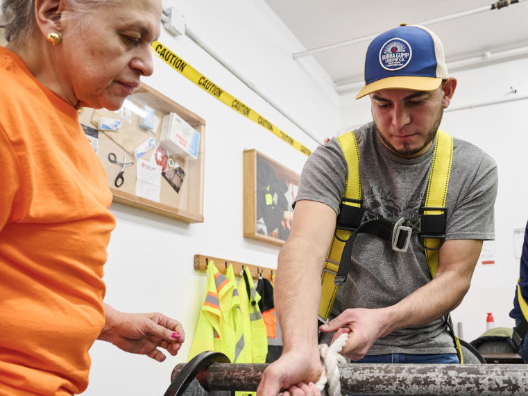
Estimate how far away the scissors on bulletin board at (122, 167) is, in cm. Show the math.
Endpoints: (115, 153), (115, 186)
Physical span ~ 17.2 cm
Span in the image = 186 - 153 = 33 px
Focal length ~ 500 px
Depth = focal length * physical span / span in the image = 500 * 17.2 / 33 = 260.6 cm
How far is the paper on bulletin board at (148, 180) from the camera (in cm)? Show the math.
Endpoints: (149, 161), (147, 199)
Physical span ~ 21.5 cm
Span in the image = sqrt((149 - 147)**2 + (199 - 161)**2) = 38 px
Depth = focal length * physical span / span in the image = 500 * 21.5 / 38 = 282.9 cm
